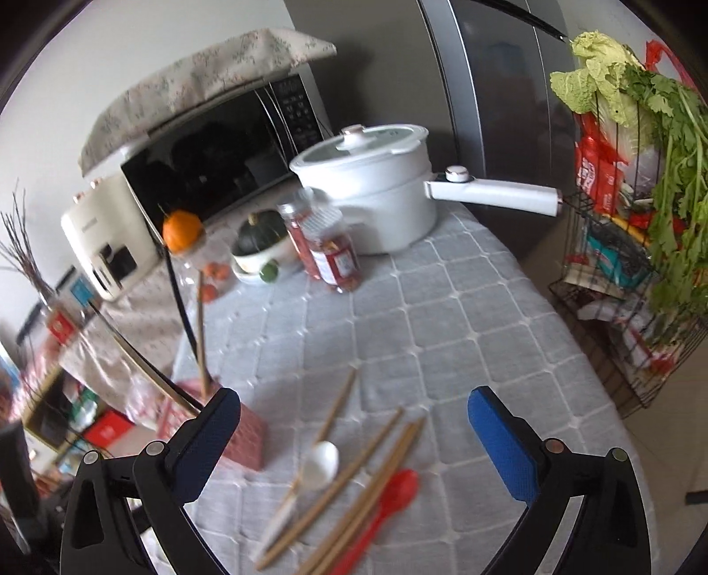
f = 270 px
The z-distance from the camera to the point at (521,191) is 30 cm.
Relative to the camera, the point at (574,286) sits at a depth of 35 cm.
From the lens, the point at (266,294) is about 47 cm away.
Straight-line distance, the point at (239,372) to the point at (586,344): 58 cm.
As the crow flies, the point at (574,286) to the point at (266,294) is 54 cm.
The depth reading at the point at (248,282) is 48 cm.
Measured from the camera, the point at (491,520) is 16 cm away.
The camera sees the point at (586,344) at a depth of 35 cm.
